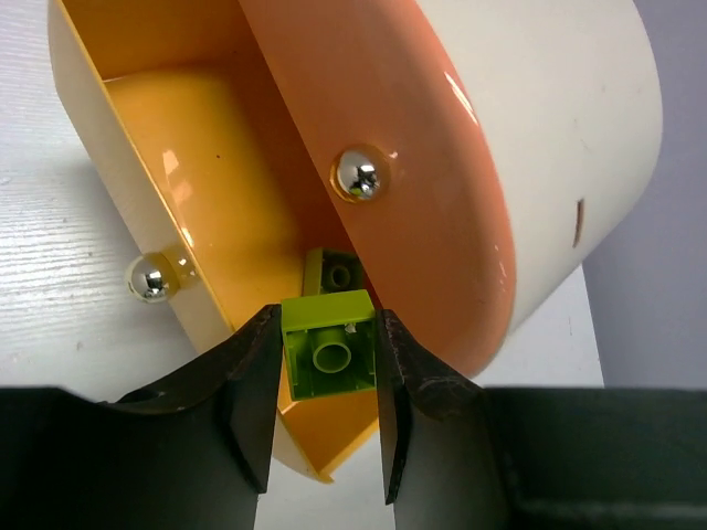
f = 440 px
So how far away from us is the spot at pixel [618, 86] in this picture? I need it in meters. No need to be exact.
0.19
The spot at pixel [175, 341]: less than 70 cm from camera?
yes
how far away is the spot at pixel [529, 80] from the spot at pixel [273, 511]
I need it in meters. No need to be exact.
0.35
